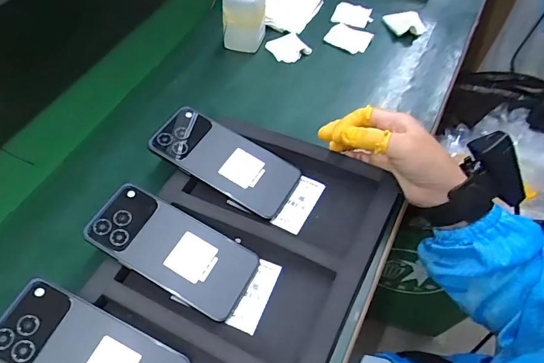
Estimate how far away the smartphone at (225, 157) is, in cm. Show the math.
Edge pixels: (163, 125), (287, 201)
Actual size parallel to the image plane ≈ 16.2 cm
Apparent size = √((287 - 163)² + (201 - 125)²) = 145 px
Focal length ≈ 400 px
Distance from the camera = focal length · actual size / apparent size = 400 · 16.2 / 145 = 44.7 cm
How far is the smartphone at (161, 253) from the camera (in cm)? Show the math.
Edge pixels: (102, 207), (245, 292)
Actual size parallel to the image plane ≈ 16.1 cm
Apparent size = √((245 - 102)² + (292 - 207)²) = 166 px
Distance from the camera = focal length · actual size / apparent size = 400 · 16.1 / 166 = 38.8 cm
